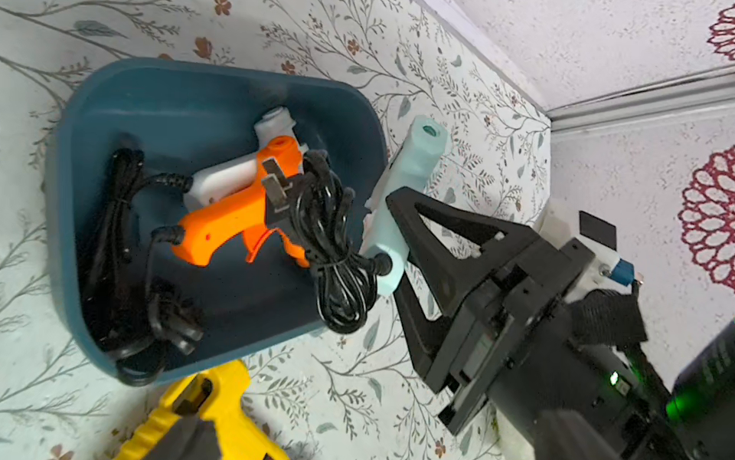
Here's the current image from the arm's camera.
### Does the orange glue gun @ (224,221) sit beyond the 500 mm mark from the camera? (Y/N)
N

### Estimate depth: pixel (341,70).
466 mm

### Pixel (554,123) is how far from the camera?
870 mm

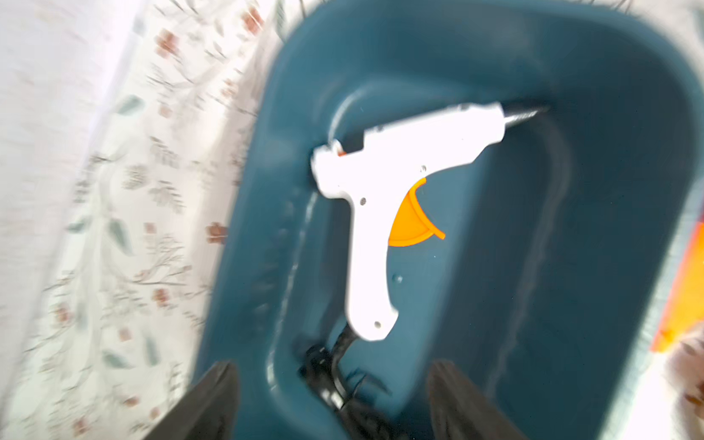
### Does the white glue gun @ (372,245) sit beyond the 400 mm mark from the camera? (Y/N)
N

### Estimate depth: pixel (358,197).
163 mm

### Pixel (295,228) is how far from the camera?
169 mm

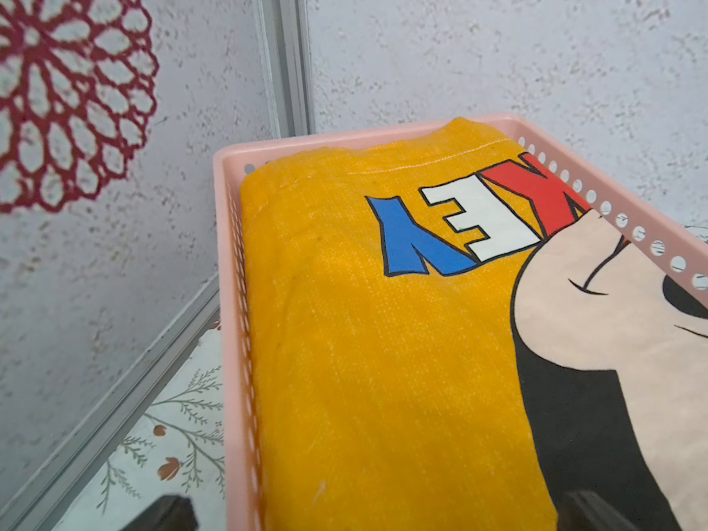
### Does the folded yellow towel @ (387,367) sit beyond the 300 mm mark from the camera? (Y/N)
N

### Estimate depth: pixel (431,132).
308 mm

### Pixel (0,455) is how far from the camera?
245 mm

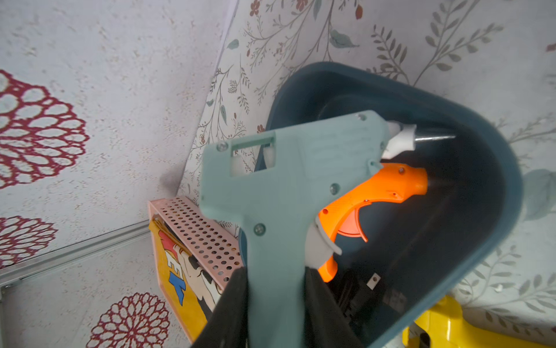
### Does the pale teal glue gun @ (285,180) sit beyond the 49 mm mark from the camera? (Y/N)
Y

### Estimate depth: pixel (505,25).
122 mm

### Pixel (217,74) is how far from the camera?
335 mm

